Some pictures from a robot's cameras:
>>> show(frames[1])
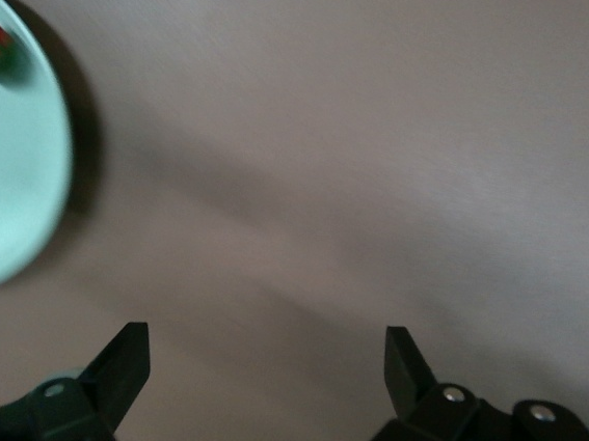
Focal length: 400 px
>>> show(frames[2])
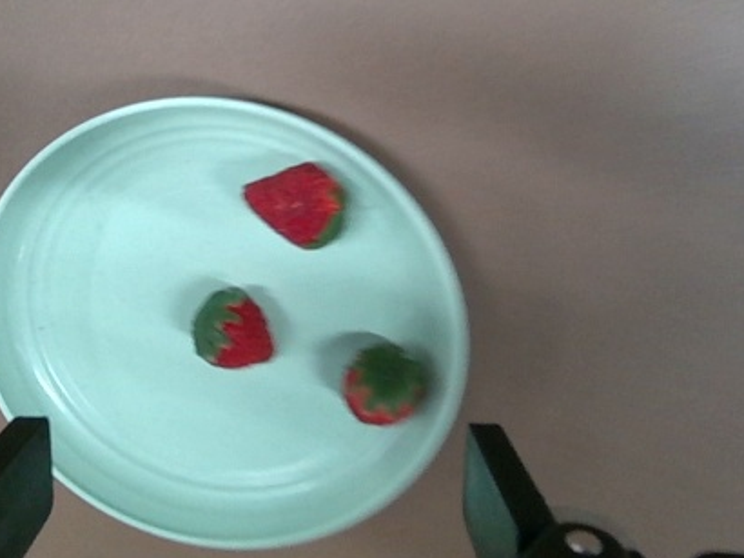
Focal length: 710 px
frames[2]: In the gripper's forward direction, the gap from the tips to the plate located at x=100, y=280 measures 13.8 cm.
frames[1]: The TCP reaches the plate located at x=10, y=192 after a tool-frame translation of 16.5 cm to the left, 5.7 cm up and 8.8 cm forward.
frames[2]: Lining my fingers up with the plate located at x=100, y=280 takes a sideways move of 7.7 cm to the left.
